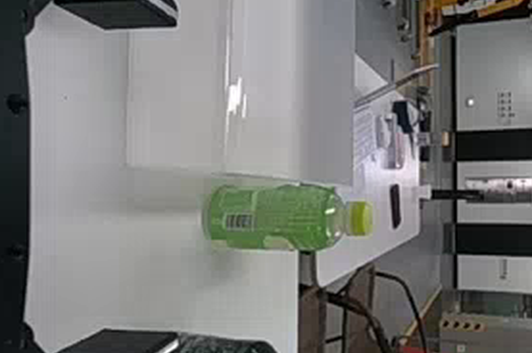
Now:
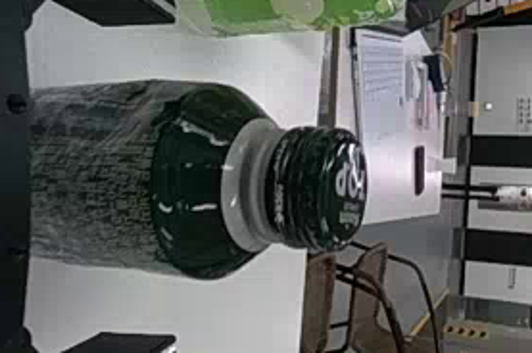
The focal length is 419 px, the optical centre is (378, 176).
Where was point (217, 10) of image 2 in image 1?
[233, 244]
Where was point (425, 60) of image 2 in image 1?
[394, 109]
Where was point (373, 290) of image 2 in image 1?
[362, 312]
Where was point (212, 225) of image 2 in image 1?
out of view
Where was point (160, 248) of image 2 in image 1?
out of view
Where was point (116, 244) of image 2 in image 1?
out of view
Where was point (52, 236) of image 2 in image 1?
out of view
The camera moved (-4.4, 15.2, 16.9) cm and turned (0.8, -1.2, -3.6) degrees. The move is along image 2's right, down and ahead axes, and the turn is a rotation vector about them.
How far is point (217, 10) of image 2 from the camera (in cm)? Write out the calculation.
Match in image 1: (233, 244)
Lens distortion: small
With the camera's turn undone = (233, 244) rotated by (-0.8, 1.2, 3.6) degrees = (238, 241)
Shift in y = 241 - 10 = 231 px
Pixels from centre = 241 - 176 = 65 px
Depth = (focal length * move down - pixels from centre * move ahead) / shift = (419 * 15.2 - 65 * 16.9) / 231 = (6368.8 - 1098.5) / 231 = 5270.3 / 231 = 22.8 cm
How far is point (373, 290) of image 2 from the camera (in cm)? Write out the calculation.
Match in image 1: (362, 312)
Lens distortion: small
With the camera's turn undone = (362, 312) rotated by (-0.8, 1.2, 3.6) degrees = (362, 317)
Shift in y = 317 - 290 = 27 px
Pixels from centre = 317 - 176 = 141 px
Depth = (focal length * move down - pixels from centre * move ahead) / shift = (419 * 15.2 - 141 * 16.9) / 27 = (6368.8 - 2382.9) / 27 = 3985.9 / 27 = 147.6 cm
